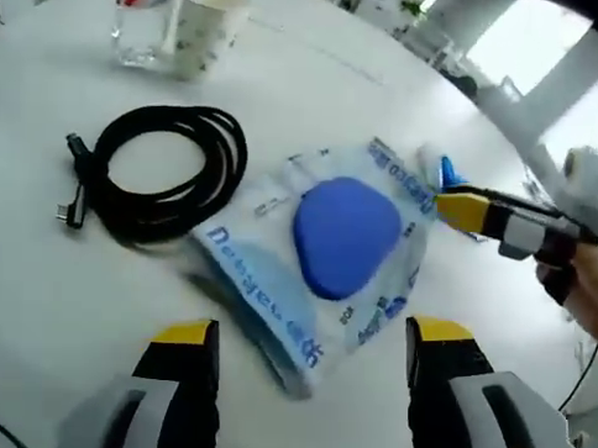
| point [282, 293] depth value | 14.1 centimeters |
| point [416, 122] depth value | 37.3 centimeters |
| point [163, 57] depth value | 20.3 centimeters |
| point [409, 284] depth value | 18.7 centimeters |
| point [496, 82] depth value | 230.1 centimeters |
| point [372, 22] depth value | 222.2 centimeters |
